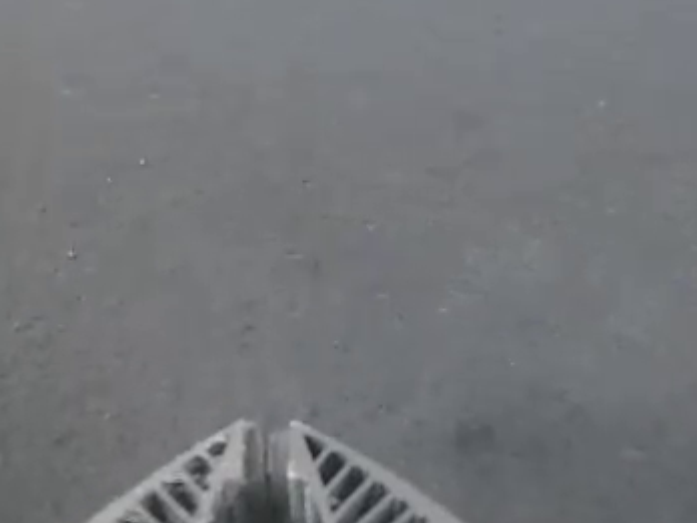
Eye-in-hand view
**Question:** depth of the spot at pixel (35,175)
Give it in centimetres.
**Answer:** Around 29.3 cm

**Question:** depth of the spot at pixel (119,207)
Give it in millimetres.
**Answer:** Around 275 mm

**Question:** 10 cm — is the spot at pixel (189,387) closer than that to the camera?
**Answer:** No

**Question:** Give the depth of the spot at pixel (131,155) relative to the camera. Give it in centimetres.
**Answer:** Around 28.9 cm

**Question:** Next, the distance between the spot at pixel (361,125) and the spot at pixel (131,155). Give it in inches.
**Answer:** Around 2.9 in

